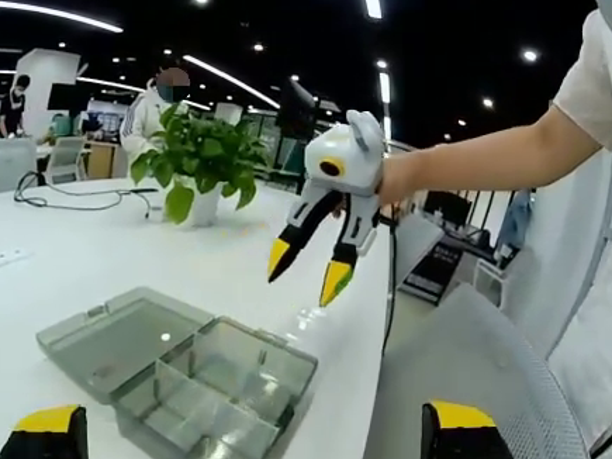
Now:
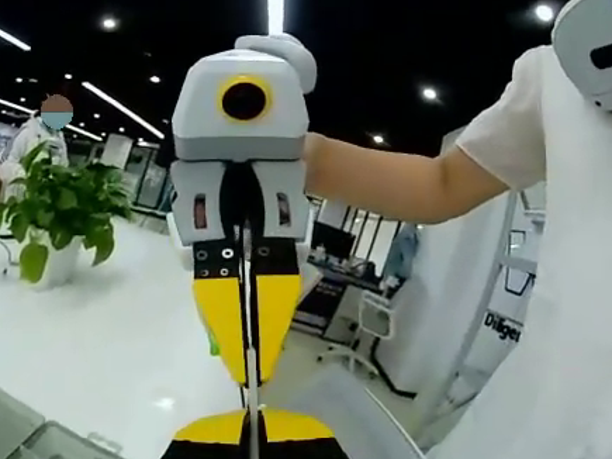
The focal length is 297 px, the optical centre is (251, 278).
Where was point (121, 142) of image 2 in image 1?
[231, 110]
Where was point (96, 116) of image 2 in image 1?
[202, 86]
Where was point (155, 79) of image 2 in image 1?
[258, 47]
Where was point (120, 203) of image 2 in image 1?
[259, 153]
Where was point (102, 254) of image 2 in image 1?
[246, 197]
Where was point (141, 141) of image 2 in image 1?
[251, 108]
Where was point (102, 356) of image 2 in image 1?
[253, 281]
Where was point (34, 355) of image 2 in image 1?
[189, 277]
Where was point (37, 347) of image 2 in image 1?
[191, 271]
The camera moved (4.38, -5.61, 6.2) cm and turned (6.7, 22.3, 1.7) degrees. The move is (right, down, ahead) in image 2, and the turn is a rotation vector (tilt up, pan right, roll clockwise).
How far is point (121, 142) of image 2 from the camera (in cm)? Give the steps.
Same point in image 1: (231, 110)
Lens distortion: too large to triangulate
Depth ≈ 474.2 cm
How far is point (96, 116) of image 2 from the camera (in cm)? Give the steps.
Same point in image 1: (202, 86)
Lens distortion: too large to triangulate
Depth ≈ 442.1 cm
